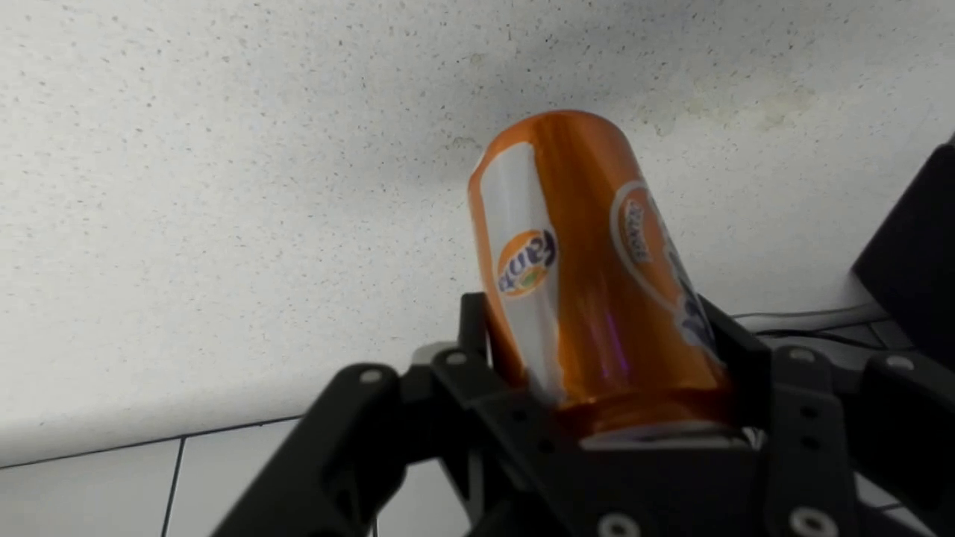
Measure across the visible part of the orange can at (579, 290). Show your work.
True size ≈ 5.4 cm
Edges: (490, 326), (677, 252)
Size in the image = √((677 - 490)² + (326 - 252)²) = 201 px
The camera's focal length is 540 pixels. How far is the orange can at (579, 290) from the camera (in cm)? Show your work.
Distance from the camera = focal length · true size / size in the image = 540 · 5.4 / 201 = 14.5 cm
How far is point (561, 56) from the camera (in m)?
0.34
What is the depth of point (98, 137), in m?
0.33
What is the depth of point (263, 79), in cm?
32.3
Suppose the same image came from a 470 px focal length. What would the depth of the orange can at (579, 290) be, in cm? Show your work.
Distance from the camera = focal length · true size / size in the image = 470 · 5.4 / 201 = 12.6 cm
